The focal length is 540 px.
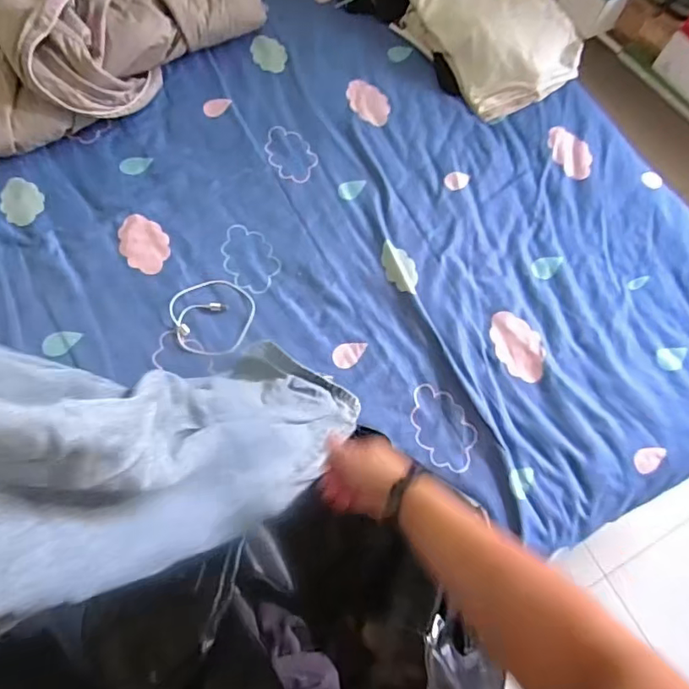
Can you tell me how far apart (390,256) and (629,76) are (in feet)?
5.12

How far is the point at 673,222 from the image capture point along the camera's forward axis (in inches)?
42.10

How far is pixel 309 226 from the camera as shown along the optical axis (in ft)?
3.30

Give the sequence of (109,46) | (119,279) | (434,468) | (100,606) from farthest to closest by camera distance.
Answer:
(109,46) → (119,279) → (434,468) → (100,606)

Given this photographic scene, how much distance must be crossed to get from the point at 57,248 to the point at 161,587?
2.109ft

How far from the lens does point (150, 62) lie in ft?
3.58

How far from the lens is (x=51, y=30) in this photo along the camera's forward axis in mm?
944

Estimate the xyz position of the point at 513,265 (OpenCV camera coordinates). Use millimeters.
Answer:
(319, -151, 1010)

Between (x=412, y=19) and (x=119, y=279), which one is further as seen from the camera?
(x=412, y=19)

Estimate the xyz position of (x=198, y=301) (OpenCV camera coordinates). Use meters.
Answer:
(-0.254, -0.075, 0.929)

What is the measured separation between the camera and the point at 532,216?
1054 mm

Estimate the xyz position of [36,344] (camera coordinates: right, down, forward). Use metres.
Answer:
(-0.507, -0.001, 0.885)

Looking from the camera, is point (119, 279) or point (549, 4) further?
point (549, 4)

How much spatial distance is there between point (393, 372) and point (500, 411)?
185 millimetres

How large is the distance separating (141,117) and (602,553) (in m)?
2.06

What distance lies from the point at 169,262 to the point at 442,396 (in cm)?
53.8

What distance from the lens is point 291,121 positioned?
3.651 ft

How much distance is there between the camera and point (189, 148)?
1.09 m

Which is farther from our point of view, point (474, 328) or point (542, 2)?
point (542, 2)

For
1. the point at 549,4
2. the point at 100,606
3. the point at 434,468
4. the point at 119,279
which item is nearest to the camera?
the point at 100,606

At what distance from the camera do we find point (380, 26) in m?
1.25

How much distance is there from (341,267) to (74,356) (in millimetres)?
473

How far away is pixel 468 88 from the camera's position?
113.8cm
